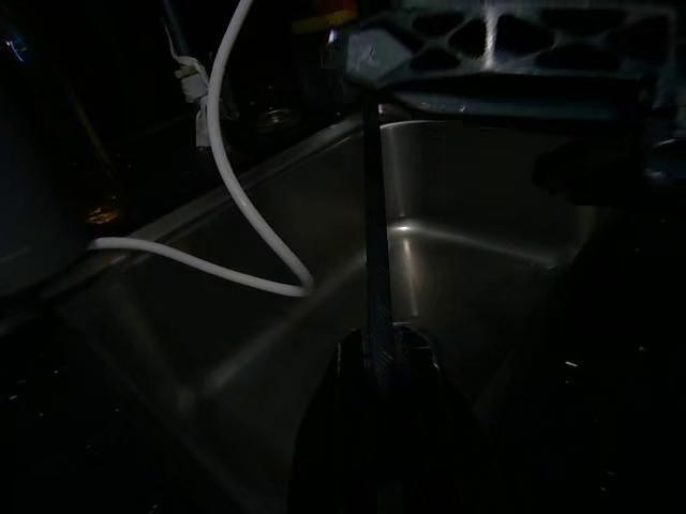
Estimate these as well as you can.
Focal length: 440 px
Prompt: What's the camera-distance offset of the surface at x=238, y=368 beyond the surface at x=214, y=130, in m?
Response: 0.114 metres.

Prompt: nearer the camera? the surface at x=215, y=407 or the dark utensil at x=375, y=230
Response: The dark utensil at x=375, y=230.

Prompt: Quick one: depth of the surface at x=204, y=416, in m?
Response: 0.436 metres.

